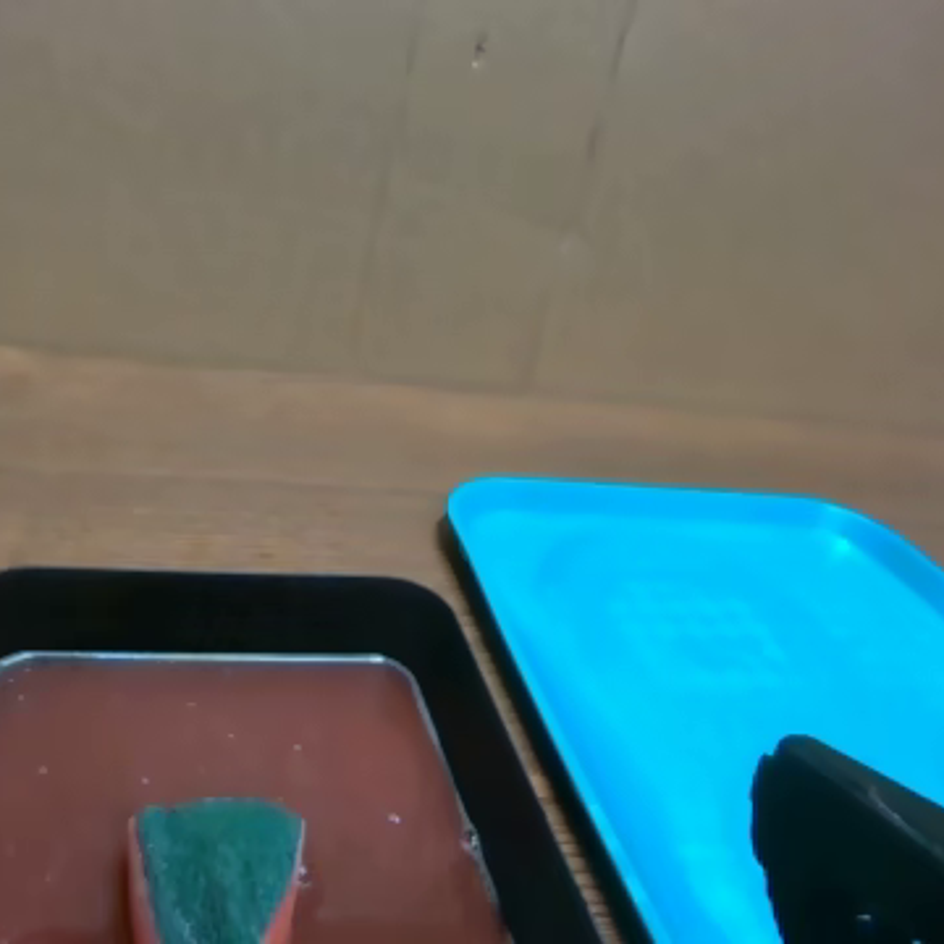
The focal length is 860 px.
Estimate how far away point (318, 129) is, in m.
0.55
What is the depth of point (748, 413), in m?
0.72
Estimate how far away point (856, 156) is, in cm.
63.1
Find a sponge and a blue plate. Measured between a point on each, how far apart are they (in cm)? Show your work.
Sponge: pixel (213, 848), depth ≈ 24.5 cm
Blue plate: pixel (725, 620), depth ≈ 44.3 cm
Offset across the image ≈ 23.8 cm
Depth offset = 44.3 - 24.5 = 19.8 cm
Distance = √(offset across the image² + depth offset²) = √(23.8² + 19.8²) = 31.0 cm
